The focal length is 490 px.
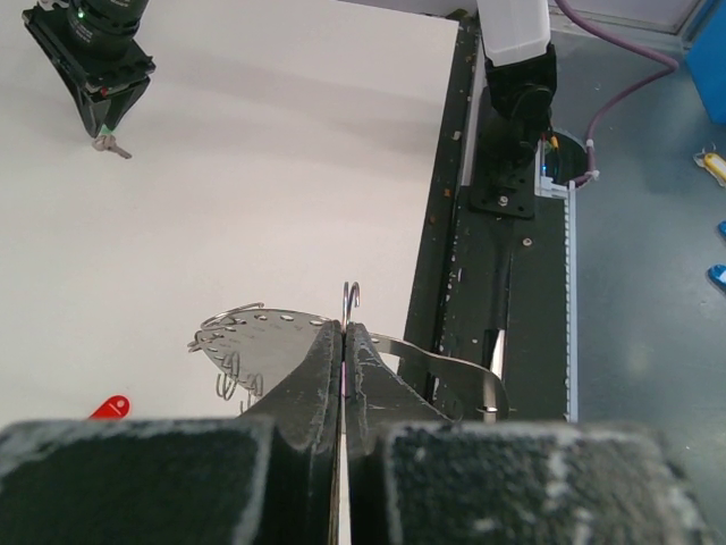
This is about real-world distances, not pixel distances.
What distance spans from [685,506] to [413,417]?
49 millimetres

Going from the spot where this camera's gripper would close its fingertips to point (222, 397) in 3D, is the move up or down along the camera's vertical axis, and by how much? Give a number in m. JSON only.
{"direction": "down", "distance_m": 0.091}

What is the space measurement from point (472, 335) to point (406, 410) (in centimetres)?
39.7

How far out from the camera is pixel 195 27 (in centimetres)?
67.0

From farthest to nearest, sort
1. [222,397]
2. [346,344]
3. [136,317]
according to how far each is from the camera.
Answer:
[136,317] > [222,397] > [346,344]

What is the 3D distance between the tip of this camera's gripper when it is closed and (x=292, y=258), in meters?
0.36

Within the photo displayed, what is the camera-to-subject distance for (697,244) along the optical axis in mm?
535

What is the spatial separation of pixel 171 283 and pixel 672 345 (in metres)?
0.49

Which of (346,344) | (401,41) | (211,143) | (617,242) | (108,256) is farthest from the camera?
(401,41)

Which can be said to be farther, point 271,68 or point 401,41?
point 401,41

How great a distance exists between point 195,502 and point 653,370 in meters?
0.52

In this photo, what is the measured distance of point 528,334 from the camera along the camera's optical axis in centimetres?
46.9

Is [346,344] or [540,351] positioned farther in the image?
[540,351]

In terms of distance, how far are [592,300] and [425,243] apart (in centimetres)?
17.7

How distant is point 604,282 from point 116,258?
49.8 cm

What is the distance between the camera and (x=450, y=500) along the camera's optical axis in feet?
0.10

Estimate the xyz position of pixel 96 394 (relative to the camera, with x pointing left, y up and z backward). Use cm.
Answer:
(23.4, -10.7, -41.8)

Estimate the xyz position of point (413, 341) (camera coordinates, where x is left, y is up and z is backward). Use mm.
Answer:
(-48, -65, -467)

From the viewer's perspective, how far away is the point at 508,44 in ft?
1.41

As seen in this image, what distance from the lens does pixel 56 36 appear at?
44.5 cm

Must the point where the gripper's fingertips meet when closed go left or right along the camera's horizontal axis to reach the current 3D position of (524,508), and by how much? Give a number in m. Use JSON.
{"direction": "right", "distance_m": 0.016}

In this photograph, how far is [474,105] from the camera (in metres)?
0.62

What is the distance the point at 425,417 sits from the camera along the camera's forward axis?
3.05 inches

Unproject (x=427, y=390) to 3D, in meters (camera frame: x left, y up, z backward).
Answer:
(-0.058, -0.106, -0.442)

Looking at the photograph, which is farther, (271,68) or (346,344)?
(271,68)

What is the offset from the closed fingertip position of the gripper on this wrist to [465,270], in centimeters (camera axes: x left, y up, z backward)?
(-11.0, 2.0, -35.1)

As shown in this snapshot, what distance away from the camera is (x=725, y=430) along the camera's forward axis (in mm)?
436
